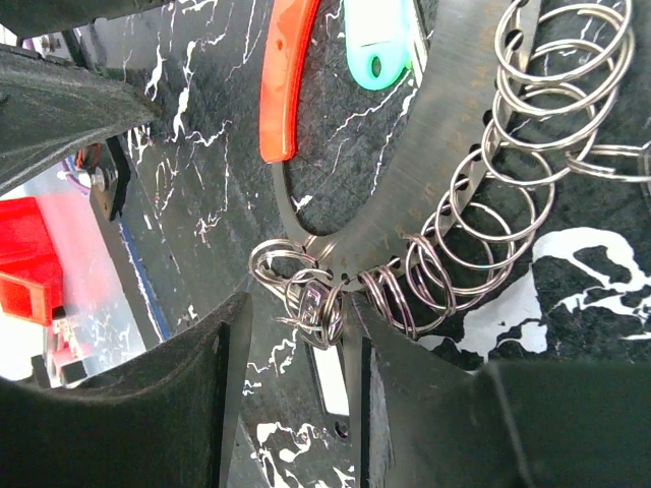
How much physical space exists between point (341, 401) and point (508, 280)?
9.0 centimetres

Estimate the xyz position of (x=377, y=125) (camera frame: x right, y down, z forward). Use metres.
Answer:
(0.015, -0.035, 0.130)

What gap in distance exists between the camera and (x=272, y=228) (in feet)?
0.603

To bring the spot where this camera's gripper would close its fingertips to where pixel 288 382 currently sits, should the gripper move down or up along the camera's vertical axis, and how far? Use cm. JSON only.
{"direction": "down", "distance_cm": 4.4}

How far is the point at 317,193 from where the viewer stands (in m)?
0.157

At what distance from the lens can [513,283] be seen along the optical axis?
108mm

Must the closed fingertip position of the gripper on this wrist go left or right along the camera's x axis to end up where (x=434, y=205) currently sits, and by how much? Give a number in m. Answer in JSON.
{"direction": "right", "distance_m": 0.040}

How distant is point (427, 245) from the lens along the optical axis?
12.0 centimetres

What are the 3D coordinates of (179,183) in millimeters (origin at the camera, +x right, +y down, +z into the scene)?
(-82, -34, 247)

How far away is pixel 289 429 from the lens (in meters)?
0.207

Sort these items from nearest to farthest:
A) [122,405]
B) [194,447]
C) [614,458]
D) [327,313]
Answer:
[614,458], [122,405], [194,447], [327,313]

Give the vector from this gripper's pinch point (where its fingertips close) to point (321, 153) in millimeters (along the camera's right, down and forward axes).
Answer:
(9, -50, 2)

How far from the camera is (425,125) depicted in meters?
0.117

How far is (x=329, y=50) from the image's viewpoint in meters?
0.138

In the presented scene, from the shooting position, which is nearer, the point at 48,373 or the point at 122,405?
the point at 122,405

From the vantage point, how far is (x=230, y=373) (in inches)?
4.36

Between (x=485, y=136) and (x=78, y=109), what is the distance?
0.338 ft

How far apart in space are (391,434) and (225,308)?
0.068 meters

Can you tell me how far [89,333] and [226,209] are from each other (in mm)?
457

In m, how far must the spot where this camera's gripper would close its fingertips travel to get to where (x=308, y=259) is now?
0.018

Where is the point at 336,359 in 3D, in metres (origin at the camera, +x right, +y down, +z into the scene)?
(0.004, 0.044, 0.167)

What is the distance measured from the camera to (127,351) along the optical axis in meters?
0.416

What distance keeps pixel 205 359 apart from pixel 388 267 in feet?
0.214

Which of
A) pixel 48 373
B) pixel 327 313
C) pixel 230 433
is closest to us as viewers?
pixel 230 433

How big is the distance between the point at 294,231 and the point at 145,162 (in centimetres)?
15.8

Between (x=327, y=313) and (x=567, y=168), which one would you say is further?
(x=327, y=313)

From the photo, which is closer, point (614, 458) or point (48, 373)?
point (614, 458)
